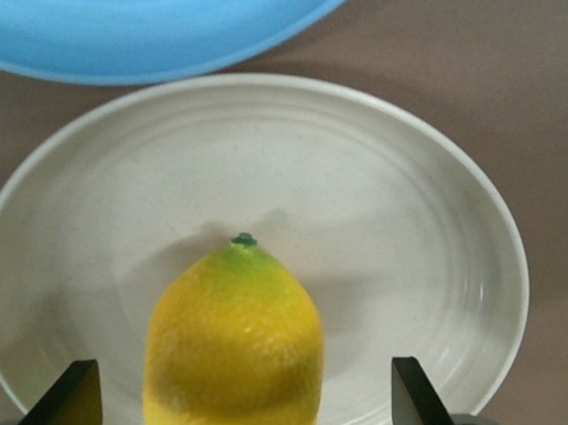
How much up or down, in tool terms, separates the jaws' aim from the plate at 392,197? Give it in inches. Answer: up 2.2
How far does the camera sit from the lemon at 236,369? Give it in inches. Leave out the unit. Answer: 5.7
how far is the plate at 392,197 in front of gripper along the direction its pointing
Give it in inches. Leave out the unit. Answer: 0.3
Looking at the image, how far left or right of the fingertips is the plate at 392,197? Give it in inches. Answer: right 1.9
